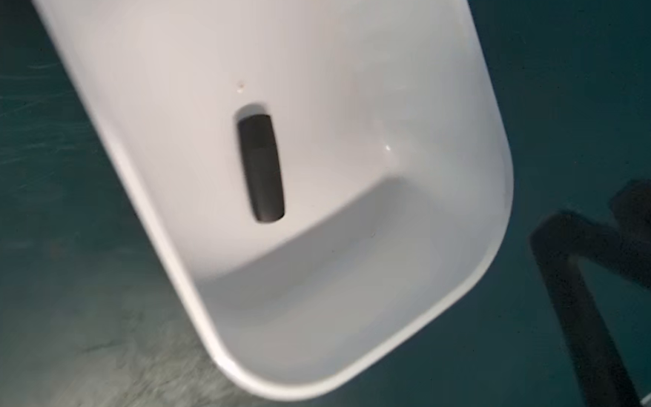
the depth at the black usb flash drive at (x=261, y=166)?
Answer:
~10.2 in
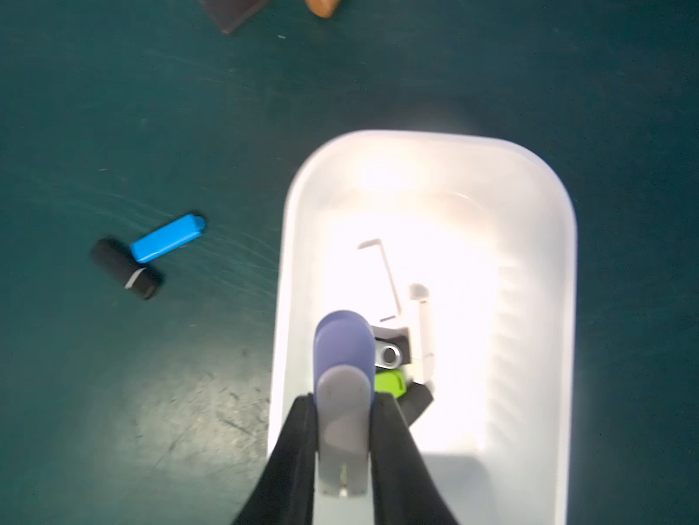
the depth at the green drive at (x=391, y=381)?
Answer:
~8.9 in
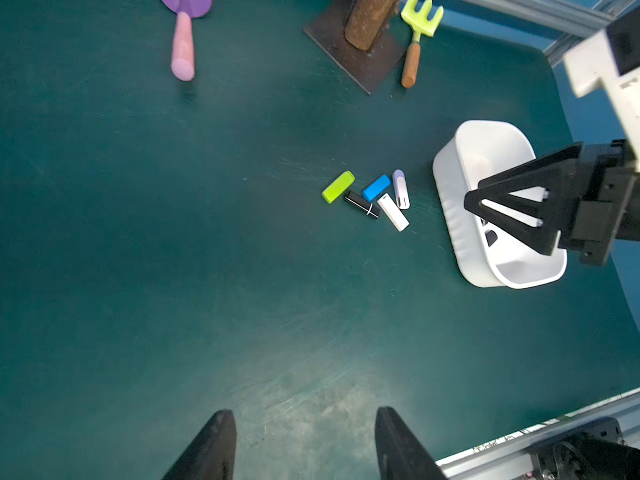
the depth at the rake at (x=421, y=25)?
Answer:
~19.7 in
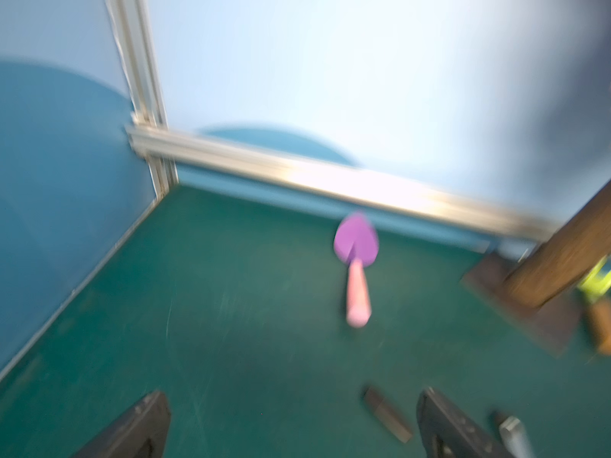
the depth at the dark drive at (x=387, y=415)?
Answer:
~9.7 in
